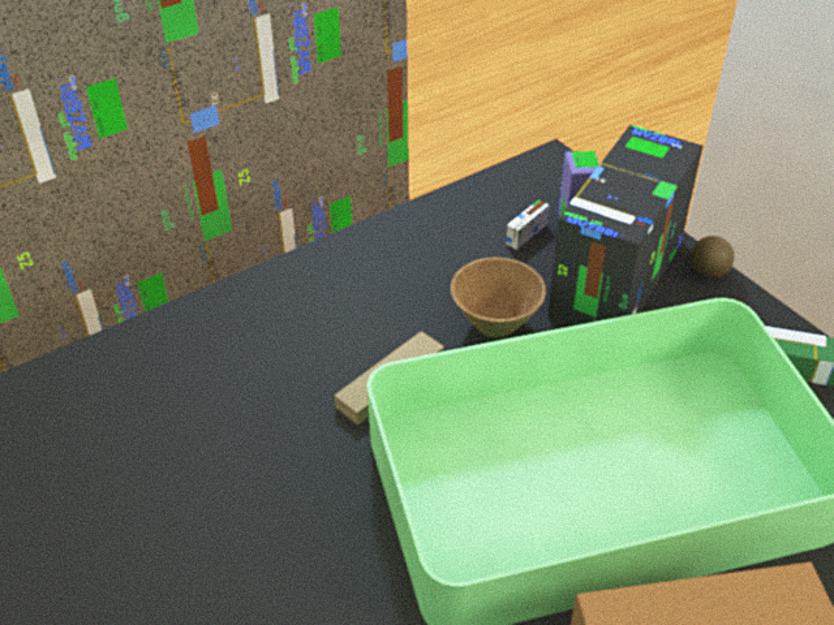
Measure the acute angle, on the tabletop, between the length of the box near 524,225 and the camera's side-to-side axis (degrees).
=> 49 degrees
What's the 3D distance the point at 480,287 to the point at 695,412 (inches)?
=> 8.6 inches
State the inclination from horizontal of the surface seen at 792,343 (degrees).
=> 0 degrees
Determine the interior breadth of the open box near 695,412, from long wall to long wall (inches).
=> 7.9 inches
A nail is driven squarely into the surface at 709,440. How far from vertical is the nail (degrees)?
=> 0 degrees
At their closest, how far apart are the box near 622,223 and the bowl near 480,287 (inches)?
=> 0.3 inches
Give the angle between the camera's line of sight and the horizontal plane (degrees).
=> 44 degrees
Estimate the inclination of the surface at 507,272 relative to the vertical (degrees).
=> 27 degrees
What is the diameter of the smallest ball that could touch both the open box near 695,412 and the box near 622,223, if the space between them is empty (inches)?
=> 1.1 inches
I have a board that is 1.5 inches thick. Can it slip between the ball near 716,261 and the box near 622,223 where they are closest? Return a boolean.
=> false
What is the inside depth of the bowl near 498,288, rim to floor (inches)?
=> 1.6 inches
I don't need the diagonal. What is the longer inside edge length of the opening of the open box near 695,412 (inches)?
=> 12.6 inches
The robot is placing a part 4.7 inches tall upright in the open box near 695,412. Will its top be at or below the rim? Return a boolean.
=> false
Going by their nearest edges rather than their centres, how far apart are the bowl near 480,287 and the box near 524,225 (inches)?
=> 2.6 inches
